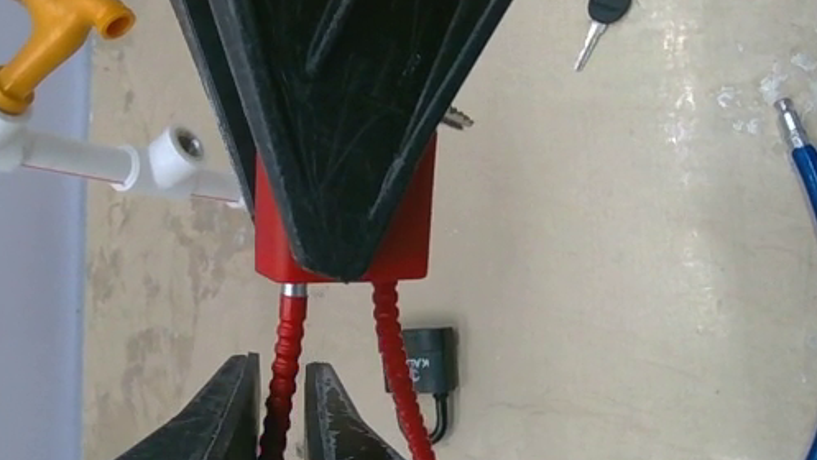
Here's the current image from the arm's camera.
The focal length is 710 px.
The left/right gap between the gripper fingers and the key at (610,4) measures 21 centimetres right.
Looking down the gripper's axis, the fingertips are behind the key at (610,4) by 37 centimetres.
